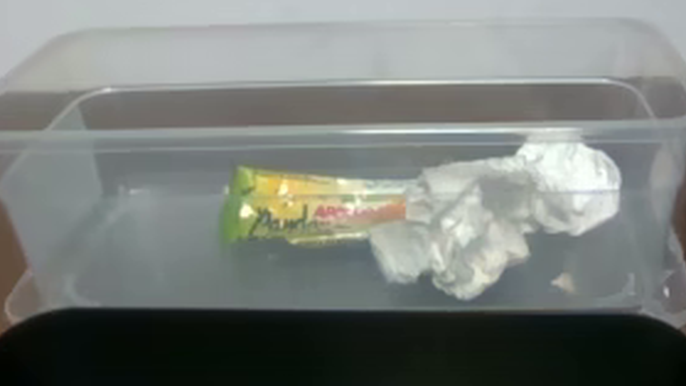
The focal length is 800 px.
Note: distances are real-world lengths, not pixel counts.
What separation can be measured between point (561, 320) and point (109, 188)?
0.200 meters

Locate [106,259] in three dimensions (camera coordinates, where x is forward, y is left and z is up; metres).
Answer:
(0.384, 0.109, -0.031)

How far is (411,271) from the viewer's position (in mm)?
358

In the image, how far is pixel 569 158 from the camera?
12.80 inches

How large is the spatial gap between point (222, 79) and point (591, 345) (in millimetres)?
256

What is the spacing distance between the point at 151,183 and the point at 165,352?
0.072 meters

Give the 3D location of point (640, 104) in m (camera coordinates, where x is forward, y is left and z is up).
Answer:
(0.372, -0.143, 0.042)

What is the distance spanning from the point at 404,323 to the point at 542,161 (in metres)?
0.088

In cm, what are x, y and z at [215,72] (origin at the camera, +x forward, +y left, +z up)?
(46.0, 7.1, 6.8)

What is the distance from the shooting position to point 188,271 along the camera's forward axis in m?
0.380

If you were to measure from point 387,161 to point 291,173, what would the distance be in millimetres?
40

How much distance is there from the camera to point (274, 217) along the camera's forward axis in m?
0.352

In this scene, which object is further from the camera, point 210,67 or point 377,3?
point 377,3

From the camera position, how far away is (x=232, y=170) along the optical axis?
0.340m

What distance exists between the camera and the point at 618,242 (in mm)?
360

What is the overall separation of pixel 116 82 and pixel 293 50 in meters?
0.100

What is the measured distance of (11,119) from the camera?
0.379 meters

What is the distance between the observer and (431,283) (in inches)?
14.12

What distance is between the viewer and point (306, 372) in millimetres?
331
